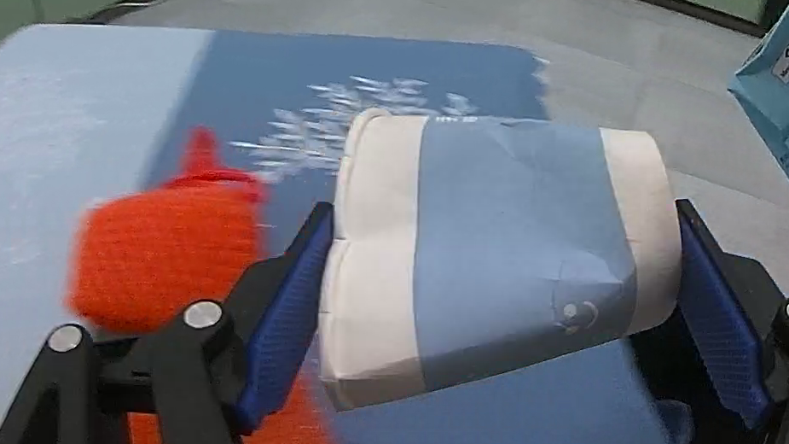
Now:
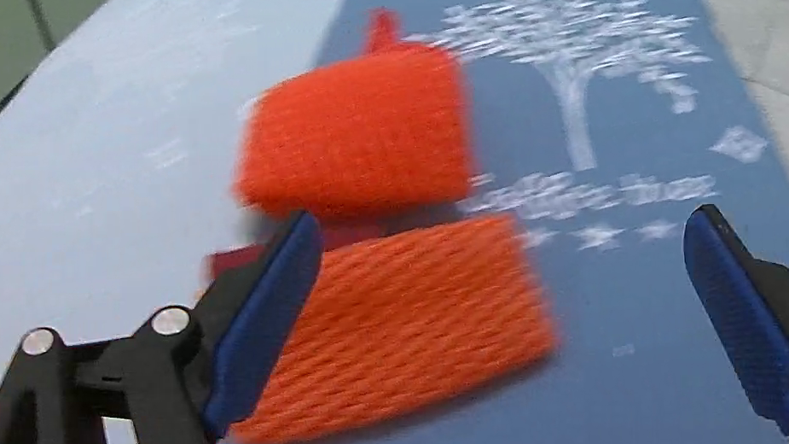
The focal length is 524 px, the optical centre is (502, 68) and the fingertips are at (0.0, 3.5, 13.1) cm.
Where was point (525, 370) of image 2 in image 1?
out of view
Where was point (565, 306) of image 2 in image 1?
[353, 436]
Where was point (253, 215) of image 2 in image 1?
[87, 325]
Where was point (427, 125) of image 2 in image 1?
[223, 265]
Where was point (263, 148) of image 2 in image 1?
[87, 268]
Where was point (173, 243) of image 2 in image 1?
[21, 341]
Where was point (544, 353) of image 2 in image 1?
out of view
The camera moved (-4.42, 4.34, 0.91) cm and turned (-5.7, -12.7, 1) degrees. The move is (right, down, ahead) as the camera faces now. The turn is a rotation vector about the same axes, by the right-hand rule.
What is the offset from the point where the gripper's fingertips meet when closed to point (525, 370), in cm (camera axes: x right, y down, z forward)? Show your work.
In image 1: out of view, so can't triangulate
Depth ≈ 17.9 cm
Right of the camera ≈ 0.9 cm
Down from the camera ≈ 11.7 cm
Offset = (right, down, depth) − fingertips = (0.9, 11.7, 17.9) − (0.0, 3.5, 13.1) = (0.9, 8.2, 4.8) cm
Between the fingers? no
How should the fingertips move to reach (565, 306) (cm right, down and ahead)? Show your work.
In image 1: (353, 436)
Lens distortion: too large to triangulate
Depth ≈ 20.4 cm
Right of the camera ≈ 2.6 cm
Down from the camera ≈ 10.1 cm
Offset = (right, down, depth) − fingertips = (2.6, 10.1, 20.4) − (0.0, 3.5, 13.1) = (2.6, 6.6, 7.3) cm
Between the fingers? no
